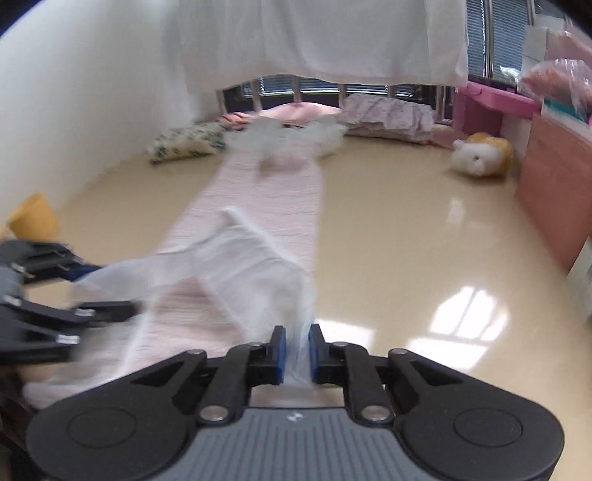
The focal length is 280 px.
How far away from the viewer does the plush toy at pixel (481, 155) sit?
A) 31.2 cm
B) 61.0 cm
A)
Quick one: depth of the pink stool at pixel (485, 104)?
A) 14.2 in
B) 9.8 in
A)
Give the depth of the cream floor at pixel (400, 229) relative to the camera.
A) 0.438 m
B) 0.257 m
B)
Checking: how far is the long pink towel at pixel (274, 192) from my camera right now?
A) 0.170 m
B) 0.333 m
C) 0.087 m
B)
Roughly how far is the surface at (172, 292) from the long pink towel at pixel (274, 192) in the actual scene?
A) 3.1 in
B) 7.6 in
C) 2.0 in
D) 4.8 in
B)
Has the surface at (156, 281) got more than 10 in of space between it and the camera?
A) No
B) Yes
A)
